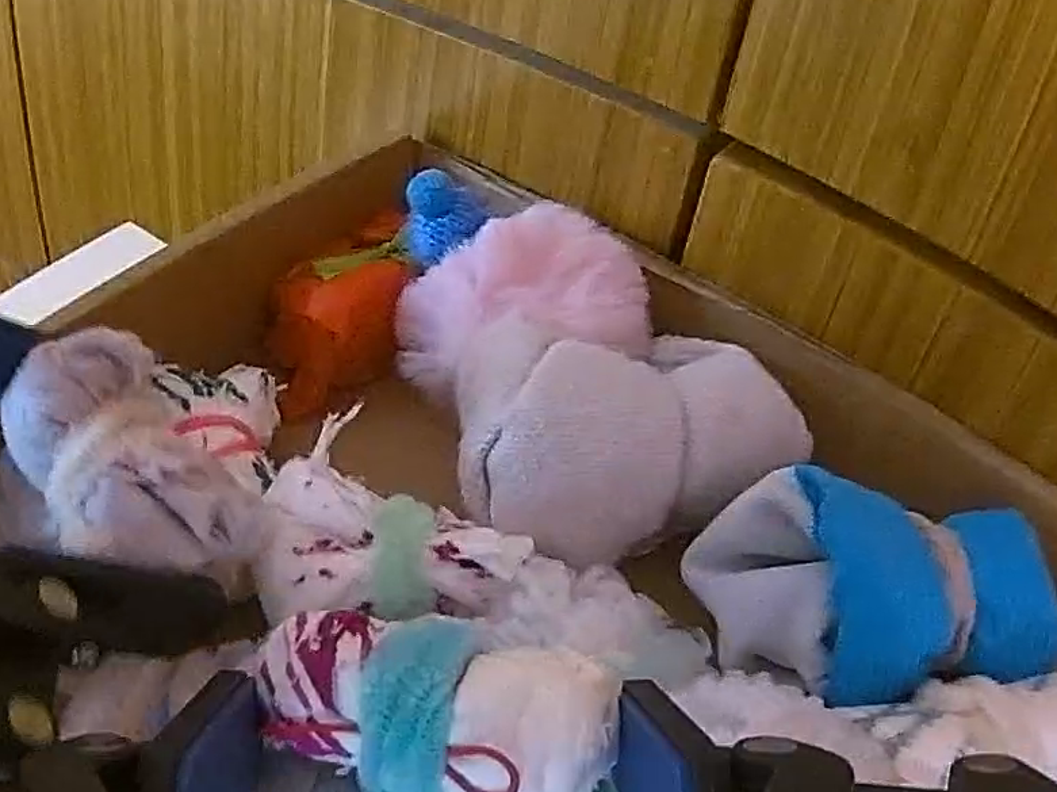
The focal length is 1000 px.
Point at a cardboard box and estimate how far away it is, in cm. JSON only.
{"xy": [192, 303], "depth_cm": 25.1}
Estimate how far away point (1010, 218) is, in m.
0.20
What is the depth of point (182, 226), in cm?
41.3
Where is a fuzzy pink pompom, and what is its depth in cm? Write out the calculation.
Location: (547, 267)
Opposite edges: (397, 326), (638, 269)
Span in the image = sqrt((638 - 397)^2 + (326 - 269)^2) = 248 px
True span: about 6.4 cm
Distance = focal length * true span / span in the image = 1000 * 6.4 / 248 = 25.8 cm
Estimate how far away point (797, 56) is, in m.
0.21
